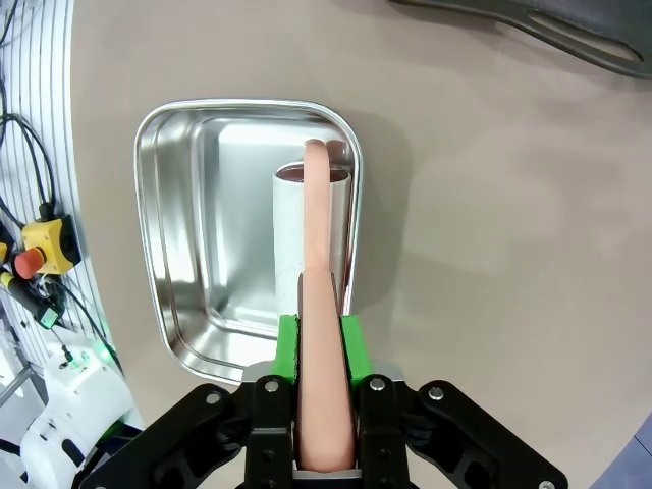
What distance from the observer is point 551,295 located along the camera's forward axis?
0.768 ft

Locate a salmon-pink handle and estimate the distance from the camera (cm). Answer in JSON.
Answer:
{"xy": [318, 307], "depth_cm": 15.2}

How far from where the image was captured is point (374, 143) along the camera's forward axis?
21.7 centimetres

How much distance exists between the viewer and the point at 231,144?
0.760 feet

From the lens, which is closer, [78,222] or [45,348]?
[78,222]

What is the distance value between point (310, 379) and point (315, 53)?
0.594 ft

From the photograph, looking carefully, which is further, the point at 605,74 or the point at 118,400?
the point at 118,400

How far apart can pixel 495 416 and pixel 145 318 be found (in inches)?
13.09

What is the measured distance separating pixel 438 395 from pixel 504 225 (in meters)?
0.152

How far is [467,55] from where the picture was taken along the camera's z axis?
0.606 feet

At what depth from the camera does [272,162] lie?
0.233 meters

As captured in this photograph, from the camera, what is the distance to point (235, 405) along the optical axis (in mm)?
110

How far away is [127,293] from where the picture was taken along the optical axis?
0.994ft

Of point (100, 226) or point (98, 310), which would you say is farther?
point (98, 310)

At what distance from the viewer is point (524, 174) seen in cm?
20.6

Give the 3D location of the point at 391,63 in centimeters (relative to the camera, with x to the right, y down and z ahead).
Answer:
(3.8, -11.0, 19.5)

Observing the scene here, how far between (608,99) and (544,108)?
0.166ft

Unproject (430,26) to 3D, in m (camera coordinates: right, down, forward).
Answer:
(0.060, -0.130, 0.182)
